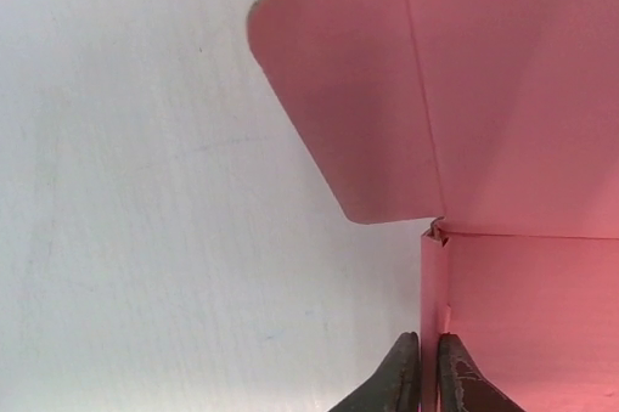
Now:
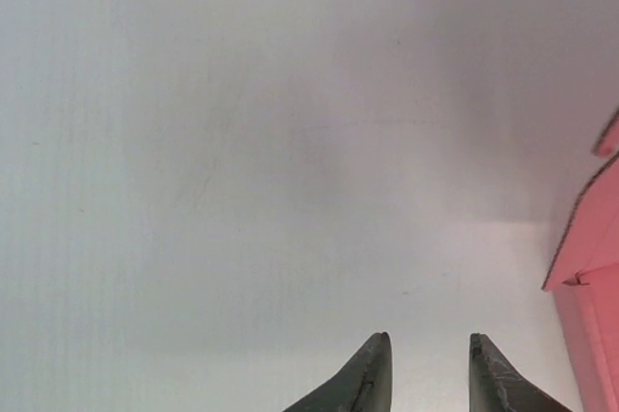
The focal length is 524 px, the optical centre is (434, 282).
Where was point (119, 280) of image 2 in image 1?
[2, 349]
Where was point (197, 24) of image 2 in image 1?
out of view
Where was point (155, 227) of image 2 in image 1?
[18, 295]
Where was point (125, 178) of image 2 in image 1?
out of view
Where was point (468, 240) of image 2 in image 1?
[326, 270]
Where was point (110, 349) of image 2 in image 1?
out of view
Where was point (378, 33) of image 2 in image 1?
[176, 43]
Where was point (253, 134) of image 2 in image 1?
[79, 186]
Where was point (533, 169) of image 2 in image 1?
hidden
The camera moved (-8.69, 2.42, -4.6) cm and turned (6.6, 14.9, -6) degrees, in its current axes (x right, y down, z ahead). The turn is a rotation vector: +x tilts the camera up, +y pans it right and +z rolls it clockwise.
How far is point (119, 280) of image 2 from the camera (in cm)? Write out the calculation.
In image 1: (2, 349)
Lens distortion: small
Without the rotation = (2, 349) rotated by (-6.6, -14.9, 6) degrees = (-323, 374)
Parallax in x = -323 - 119 = -442 px
Pixels from centre = -323 - 434 = -757 px
Depth = (focal length × move right - pixels from centre × move ahead) / parallax = (524 × (-8.69) - (-757) × (-4.6)) / (-442) = (-4553.56 - 3482.2) / (-442) = -8035.76 / (-442) = 18.2 cm
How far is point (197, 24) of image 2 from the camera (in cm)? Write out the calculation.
In image 1: out of view, so can't triangulate
Depth by eye ≈ 17.5 cm
